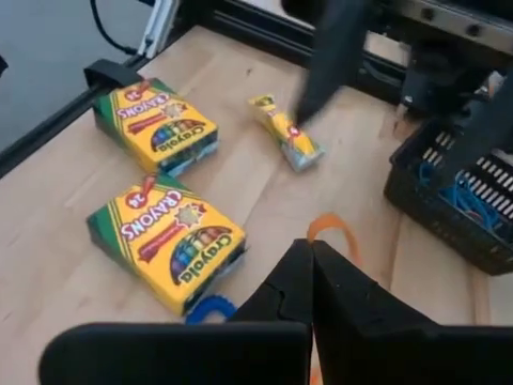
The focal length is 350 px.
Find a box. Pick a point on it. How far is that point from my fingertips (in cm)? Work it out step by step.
Where the fingertips would meet: pixel (315, 253), depth ≈ 10.9 cm
Box: pixel (159, 230), depth ≈ 25.5 cm
Forward = object depth - fingertip depth = 25.5 - 10.9 = 14.6 cm
Right of the fingertips ≈ -10.1 cm
Down from the fingertips ≈ 0.8 cm
Distance = sqrt(forward^2 + right^2 + down^2) = sqrt(14.6^2 + (-10.1)^2 + 0.8^2) = 17.8 cm
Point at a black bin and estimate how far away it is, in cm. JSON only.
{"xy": [506, 249], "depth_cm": 28.9}
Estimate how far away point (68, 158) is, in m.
0.31
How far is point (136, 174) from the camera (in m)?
0.31
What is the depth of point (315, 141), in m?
0.39
